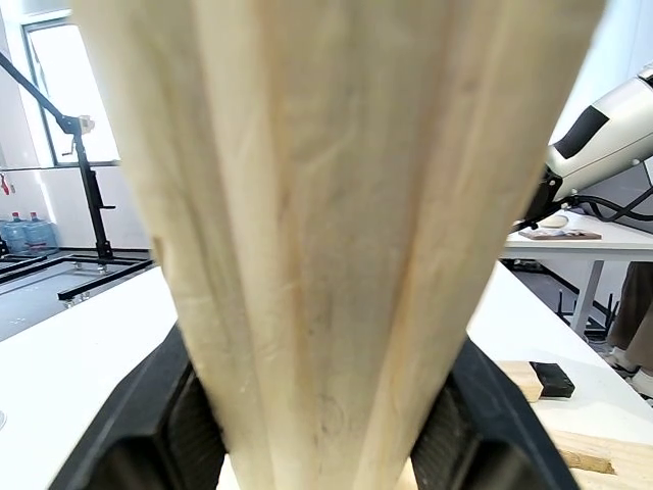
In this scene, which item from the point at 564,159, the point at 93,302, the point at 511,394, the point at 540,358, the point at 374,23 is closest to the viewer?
the point at 374,23

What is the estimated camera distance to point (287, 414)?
0.06 metres

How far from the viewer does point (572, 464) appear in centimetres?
21.5

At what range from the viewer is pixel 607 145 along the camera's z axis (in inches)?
9.98

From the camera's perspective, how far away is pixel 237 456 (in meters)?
0.07

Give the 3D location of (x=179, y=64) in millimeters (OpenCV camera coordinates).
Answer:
(-20, -27, 42)

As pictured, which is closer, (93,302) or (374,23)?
(374,23)

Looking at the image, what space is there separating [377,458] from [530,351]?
0.39 metres

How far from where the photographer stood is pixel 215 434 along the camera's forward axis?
69mm

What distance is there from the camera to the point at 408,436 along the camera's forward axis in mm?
67

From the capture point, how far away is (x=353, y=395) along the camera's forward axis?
2.42 inches

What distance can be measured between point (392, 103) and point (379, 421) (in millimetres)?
59

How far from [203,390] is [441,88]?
69mm

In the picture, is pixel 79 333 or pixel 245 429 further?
pixel 79 333

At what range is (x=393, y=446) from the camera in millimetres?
68

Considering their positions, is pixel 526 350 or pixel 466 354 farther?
pixel 526 350

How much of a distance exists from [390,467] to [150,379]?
0.06 m

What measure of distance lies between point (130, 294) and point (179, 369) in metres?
0.61

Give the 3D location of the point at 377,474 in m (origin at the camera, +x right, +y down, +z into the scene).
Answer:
(0.012, 0.048, 0.073)

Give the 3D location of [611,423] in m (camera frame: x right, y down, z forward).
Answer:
(0.252, 0.137, 0.270)

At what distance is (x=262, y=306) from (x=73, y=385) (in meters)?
0.41

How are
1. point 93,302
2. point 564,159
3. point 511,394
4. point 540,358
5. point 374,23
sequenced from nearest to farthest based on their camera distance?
point 374,23 < point 511,394 < point 564,159 < point 540,358 < point 93,302

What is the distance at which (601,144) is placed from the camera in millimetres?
255
